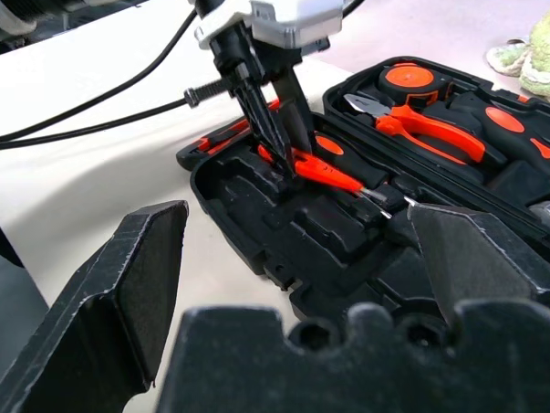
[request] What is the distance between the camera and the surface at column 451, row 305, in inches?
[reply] 3.2 in
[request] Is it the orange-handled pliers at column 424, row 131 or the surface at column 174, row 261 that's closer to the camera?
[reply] the surface at column 174, row 261
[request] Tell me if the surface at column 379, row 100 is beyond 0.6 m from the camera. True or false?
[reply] false
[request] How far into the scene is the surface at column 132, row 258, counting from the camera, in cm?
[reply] 6.5 cm
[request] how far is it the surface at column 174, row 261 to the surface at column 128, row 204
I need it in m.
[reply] 0.233 m
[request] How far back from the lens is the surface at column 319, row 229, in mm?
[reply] 247 mm
